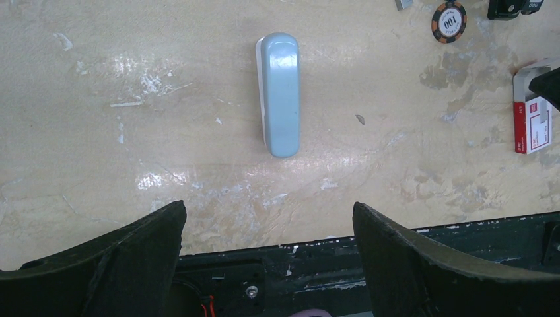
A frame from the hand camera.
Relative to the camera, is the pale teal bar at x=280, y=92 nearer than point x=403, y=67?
yep
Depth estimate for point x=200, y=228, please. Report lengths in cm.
around 29.8 cm
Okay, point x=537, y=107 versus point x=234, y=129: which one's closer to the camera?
point x=234, y=129
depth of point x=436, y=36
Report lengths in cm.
around 29.2 cm
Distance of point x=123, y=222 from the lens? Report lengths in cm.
around 27.9 cm
